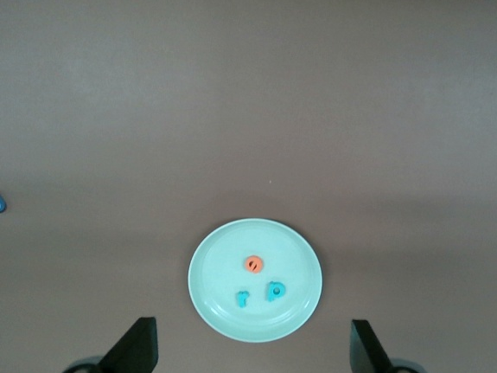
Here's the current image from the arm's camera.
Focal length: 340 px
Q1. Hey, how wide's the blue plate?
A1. 19.7 cm

